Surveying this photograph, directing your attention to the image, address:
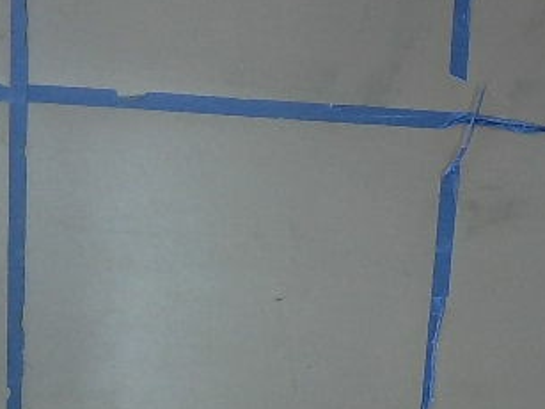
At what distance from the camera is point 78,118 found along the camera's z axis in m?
0.480

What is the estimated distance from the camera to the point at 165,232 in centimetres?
48.3

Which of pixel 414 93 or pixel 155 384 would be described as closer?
pixel 414 93

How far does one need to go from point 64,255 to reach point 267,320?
122 mm

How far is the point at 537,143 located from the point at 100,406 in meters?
0.297

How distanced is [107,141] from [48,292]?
9.5 centimetres

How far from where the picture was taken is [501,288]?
0.463 metres

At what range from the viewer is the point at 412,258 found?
0.467m

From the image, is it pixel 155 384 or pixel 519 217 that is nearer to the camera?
pixel 519 217

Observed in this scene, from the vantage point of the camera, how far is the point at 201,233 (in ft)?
1.575

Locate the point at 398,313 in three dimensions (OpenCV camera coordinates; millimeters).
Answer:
(73, 63, 473)

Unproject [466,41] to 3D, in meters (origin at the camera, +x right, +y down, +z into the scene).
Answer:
(0.106, -0.090, 0.448)

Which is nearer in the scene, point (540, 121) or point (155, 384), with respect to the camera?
point (540, 121)

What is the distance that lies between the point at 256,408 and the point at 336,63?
0.206 meters

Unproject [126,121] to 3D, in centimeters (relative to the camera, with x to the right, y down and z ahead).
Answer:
(-8.1, -4.6, 47.7)

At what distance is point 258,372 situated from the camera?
1.599 feet

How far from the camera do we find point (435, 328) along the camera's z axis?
0.471 metres

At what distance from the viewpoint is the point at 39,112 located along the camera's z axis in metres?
0.482

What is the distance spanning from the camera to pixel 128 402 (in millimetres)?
500

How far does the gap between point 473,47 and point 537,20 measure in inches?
1.49

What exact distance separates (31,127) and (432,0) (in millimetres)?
235
